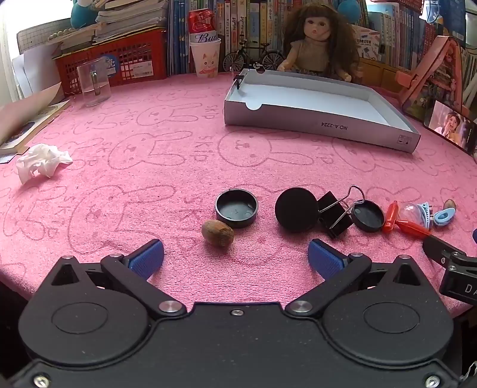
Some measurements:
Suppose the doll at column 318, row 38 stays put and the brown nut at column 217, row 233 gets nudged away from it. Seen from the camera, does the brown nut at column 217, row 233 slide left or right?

left

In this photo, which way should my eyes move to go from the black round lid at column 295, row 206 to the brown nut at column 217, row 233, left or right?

left

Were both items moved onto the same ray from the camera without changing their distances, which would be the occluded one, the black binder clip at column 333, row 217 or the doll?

the doll

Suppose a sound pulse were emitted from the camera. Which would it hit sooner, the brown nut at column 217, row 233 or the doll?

the brown nut

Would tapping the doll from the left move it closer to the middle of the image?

no

